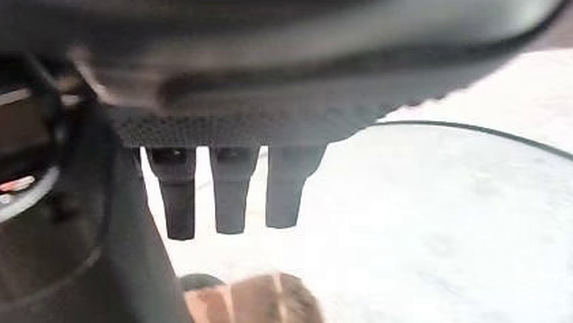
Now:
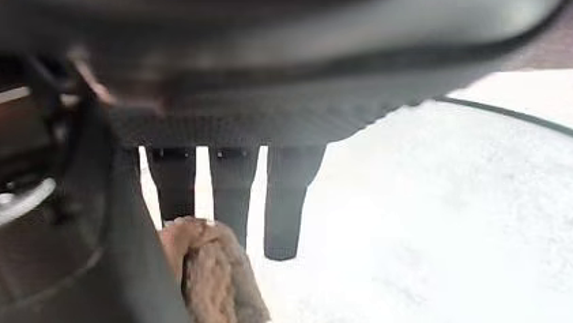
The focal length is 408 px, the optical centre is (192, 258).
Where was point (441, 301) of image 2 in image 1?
[477, 289]
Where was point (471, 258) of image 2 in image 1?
[505, 245]
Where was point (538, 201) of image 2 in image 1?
[570, 184]
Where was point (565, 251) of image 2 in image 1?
out of view
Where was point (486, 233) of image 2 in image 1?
[519, 219]
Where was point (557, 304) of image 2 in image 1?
out of view
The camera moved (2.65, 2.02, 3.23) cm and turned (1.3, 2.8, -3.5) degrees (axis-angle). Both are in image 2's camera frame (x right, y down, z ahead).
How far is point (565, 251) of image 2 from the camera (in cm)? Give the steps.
Match in image 1: out of view, so can't triangulate
Estimated depth: about 47.8 cm
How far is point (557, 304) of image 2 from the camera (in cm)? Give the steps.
Match in image 1: out of view, so can't triangulate
Estimated depth: about 43.7 cm
